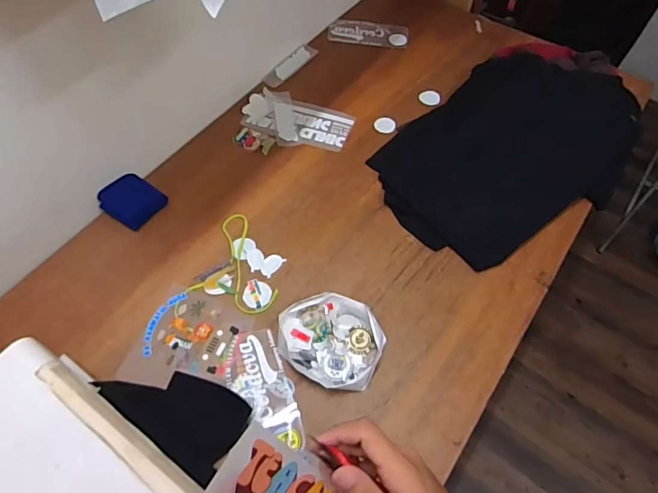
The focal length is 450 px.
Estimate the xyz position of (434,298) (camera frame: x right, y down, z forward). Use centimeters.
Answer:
(21.7, 10.7, 92.1)

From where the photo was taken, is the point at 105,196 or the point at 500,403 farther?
the point at 500,403

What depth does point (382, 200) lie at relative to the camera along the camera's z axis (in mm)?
1046

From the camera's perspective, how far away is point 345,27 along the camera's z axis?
139.4 cm

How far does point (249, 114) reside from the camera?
119.8 cm

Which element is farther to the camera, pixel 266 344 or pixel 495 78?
pixel 495 78

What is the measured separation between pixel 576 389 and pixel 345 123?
1.253 meters

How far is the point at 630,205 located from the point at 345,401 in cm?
161.3

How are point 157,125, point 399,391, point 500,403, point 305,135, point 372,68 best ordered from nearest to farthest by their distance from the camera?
point 399,391, point 157,125, point 305,135, point 372,68, point 500,403

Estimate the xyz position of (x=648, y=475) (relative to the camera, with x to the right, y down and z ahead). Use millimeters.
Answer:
(1039, 746, 1454)

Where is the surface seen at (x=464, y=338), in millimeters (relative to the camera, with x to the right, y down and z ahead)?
(265, 179, 875)

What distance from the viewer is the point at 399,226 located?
1013 mm

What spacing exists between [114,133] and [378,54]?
786mm

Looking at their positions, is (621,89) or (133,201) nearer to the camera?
(133,201)

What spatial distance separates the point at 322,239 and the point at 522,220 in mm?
428

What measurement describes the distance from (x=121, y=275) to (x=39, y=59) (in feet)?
1.433

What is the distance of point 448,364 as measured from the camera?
846 mm

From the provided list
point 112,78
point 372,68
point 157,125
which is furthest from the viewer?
point 372,68

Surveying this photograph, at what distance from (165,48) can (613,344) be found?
5.784ft

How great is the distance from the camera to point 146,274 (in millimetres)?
958

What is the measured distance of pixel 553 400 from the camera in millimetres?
1586

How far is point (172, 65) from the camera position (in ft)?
3.397

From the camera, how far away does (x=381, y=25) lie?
141.3 cm
